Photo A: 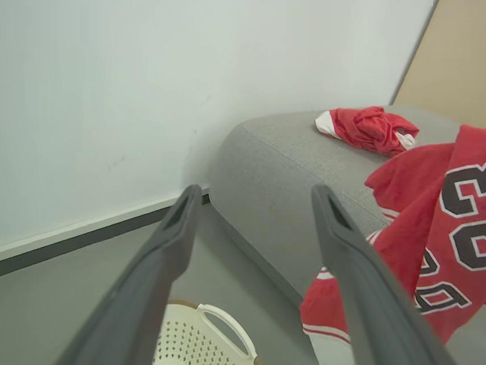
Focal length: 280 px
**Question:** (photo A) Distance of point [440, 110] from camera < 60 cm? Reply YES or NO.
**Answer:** NO

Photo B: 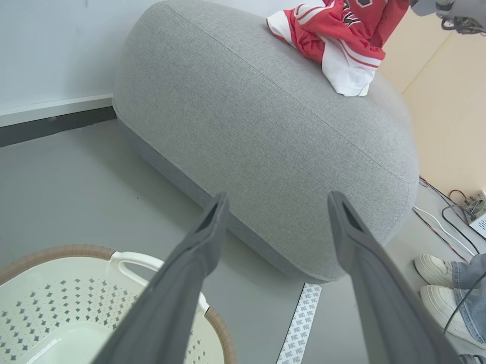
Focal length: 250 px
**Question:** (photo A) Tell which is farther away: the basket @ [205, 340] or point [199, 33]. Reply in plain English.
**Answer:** Between the basket @ [205, 340] and point [199, 33], the object deeper in the scene is point [199, 33].

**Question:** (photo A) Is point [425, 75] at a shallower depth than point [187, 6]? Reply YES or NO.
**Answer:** NO

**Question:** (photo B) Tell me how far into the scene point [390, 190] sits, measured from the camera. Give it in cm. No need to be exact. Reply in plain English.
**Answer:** Measured from the camera, point [390, 190] is 32 cm away.

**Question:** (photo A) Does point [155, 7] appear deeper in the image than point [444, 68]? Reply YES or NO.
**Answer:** NO

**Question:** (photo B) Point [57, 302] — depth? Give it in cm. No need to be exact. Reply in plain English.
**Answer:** The camera is separated from point [57, 302] by 28 cm.

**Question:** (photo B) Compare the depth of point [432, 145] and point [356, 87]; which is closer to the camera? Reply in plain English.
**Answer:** Of point [432, 145] and point [356, 87], the shallower in depth is point [356, 87].

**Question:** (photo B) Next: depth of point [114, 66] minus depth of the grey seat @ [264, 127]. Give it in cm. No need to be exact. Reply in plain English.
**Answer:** Compared with the grey seat @ [264, 127], point [114, 66] is farther from the lens by 18 cm.

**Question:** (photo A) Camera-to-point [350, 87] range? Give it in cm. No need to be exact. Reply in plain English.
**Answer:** As far as I can tell, point [350, 87] is 112 cm from the camera.

